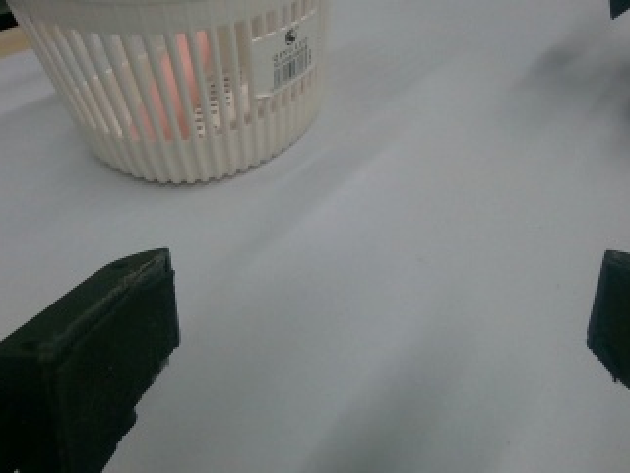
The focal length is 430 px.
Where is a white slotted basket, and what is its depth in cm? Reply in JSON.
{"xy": [189, 103], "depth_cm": 19.2}
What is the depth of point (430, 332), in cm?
18.2
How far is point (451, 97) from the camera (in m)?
0.32
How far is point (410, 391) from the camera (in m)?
0.16
